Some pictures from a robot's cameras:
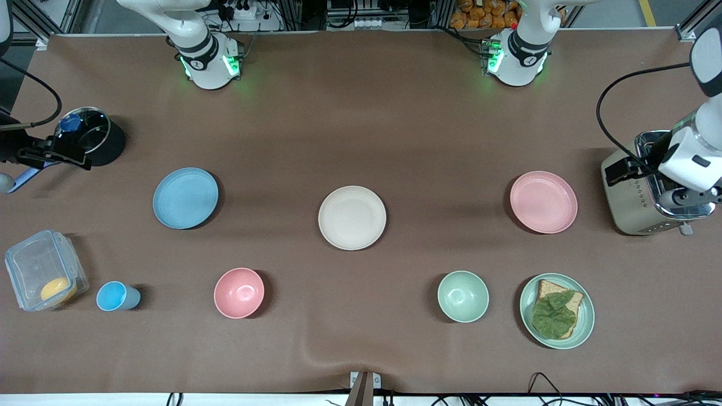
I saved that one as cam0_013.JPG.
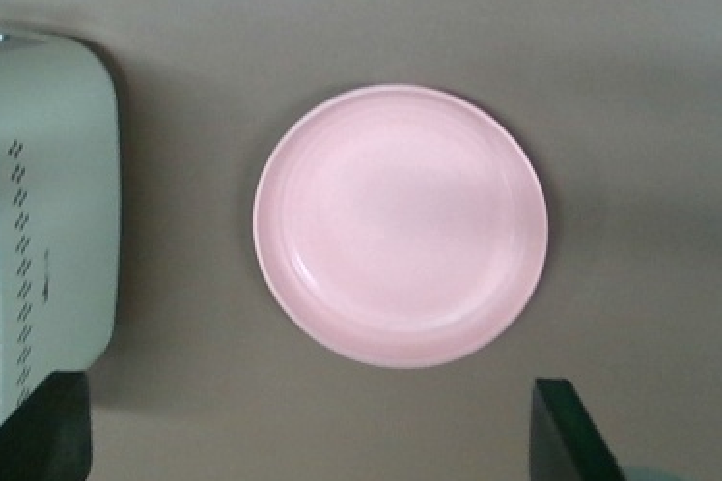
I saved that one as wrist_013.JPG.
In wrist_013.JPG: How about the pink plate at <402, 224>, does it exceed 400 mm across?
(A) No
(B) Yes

A

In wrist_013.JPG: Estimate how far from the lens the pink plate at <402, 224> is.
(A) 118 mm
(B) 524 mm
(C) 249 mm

B

